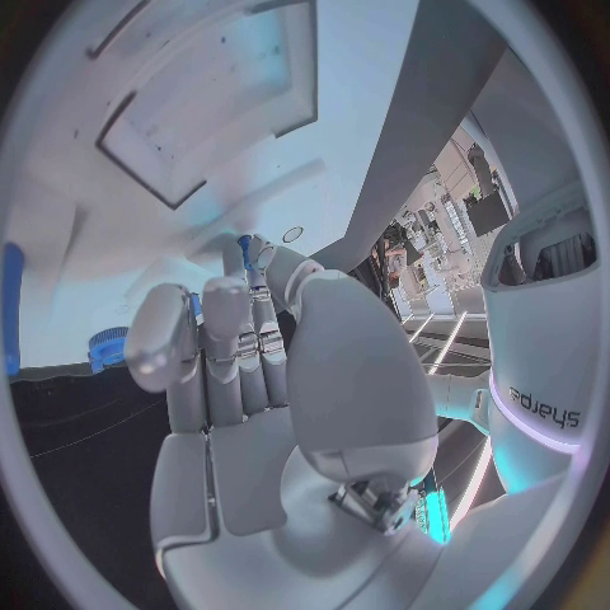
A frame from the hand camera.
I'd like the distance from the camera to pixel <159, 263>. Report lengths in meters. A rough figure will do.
0.10 meters
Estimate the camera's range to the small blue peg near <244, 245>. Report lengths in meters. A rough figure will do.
0.12 meters
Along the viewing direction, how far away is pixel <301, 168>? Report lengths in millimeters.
98 millimeters
